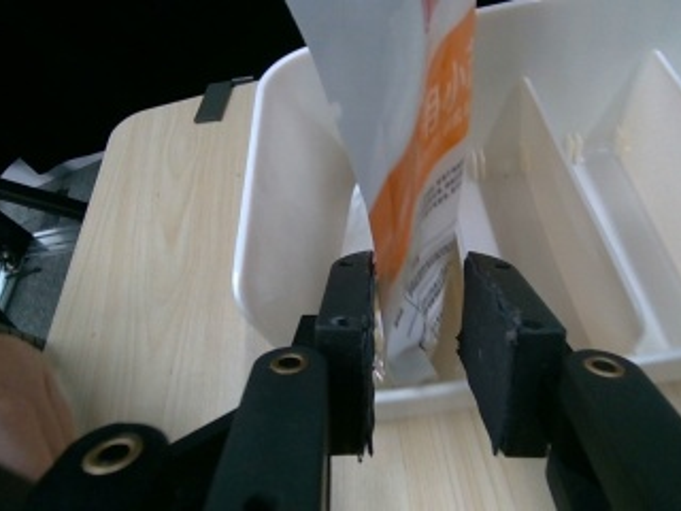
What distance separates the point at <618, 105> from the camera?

It's about 21.9 cm away.

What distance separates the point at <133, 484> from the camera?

It's about 5.4 cm away.

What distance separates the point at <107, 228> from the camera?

It's about 31.2 cm away.

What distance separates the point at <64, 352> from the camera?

It's about 26.3 cm away.

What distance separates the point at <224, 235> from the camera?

It's about 28.3 cm away.

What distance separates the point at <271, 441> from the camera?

It's about 5.5 cm away.

